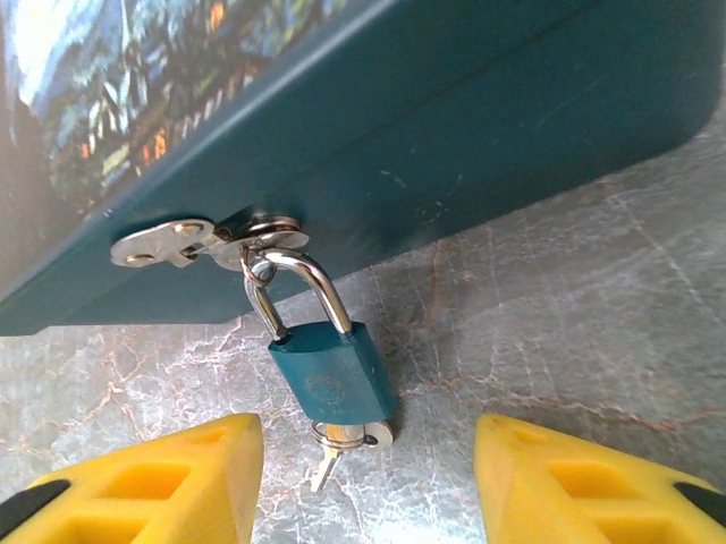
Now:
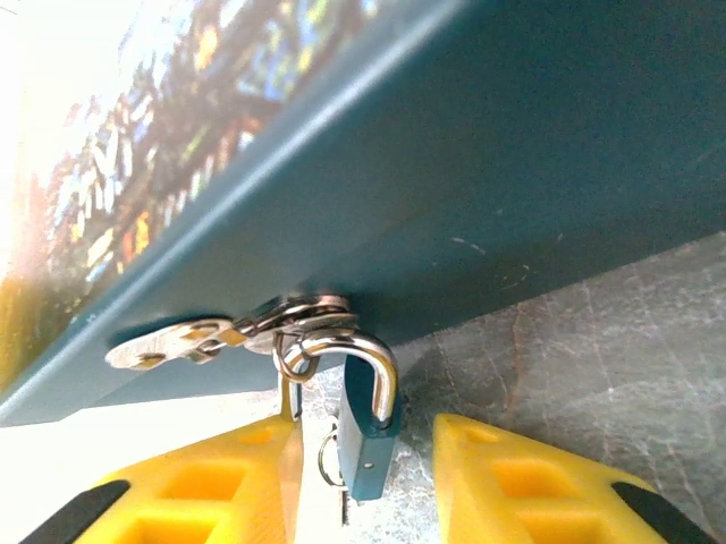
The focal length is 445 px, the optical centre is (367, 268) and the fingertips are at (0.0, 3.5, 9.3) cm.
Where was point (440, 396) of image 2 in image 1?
[374, 318]
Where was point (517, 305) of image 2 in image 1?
[437, 242]
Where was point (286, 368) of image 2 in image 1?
[252, 274]
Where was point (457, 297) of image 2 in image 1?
[389, 230]
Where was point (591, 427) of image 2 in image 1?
[485, 334]
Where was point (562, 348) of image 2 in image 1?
[468, 275]
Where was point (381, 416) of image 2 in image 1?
[341, 329]
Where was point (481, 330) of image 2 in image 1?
[408, 263]
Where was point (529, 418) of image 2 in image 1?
[441, 331]
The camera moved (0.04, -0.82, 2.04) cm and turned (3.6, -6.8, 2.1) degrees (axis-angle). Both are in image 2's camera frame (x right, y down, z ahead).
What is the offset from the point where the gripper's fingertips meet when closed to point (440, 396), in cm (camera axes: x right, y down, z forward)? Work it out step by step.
Same point in image 1: (374, 318)
Lens distortion: small
Without the rotation = (374, 318) rotated by (-3.6, 6.8, -2.1) degrees = (430, 346)
Parallax in y = 346 - 396 = -50 px
Pixels from centre = 346 - 268 = 78 px
Depth = (focal length × move down - pixels from centre × move ahead) / parallax = (445 × (-0.82) - 78 × 2.04) / (-50) = (-364.9 - 159.12) / (-50) = -524.02 / (-50) = 10.5 cm
Right of the camera = (x - centre x) × depth / focal length = (440 - 367) × 10.5 / 445 = 1.7 cm
Down from the camera = (y - centre y) × depth / focal length = (396 - 268) × 10.5 / 445 = 3.0 cm
Offset = (right, down, depth) - fingertips = (1.7, 3.0, 10.5) - (0.0, 3.5, 9.3) = (1.7, -0.5, 1.2) cm
Between the fingers? maybe
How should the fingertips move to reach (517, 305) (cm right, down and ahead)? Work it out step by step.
Same point in image 1: (437, 242)
Lens distortion: small
Without the rotation = (437, 242) rotated by (-3.6, 6.8, -2.1) degrees = (492, 266)
Parallax in y = 266 - 305 = -39 px
Pixels from centre = 266 - 268 = -2 px
Depth = (focal length × move down - pixels from centre × move ahead) / parallax = (445 × (-0.82) - (-2) × 2.04) / (-39) = (-364.9 - (-4.08)) / (-39) = -360.82 / (-39) = 9.3 cm
Right of the camera = (x - centre x) × depth / focal length = (517 - 367) × 9.3 / 445 = 3.1 cm
Down from the camera = (y - centre y) × depth / focal length = (305 - 268) × 9.3 / 445 = 0.8 cm
Offset = (right, down, depth) - fingertips = (3.1, 0.8, 9.3) - (0.0, 3.5, 9.3) = (3.1, -2.7, 0.0) cm
Between the fingers? no
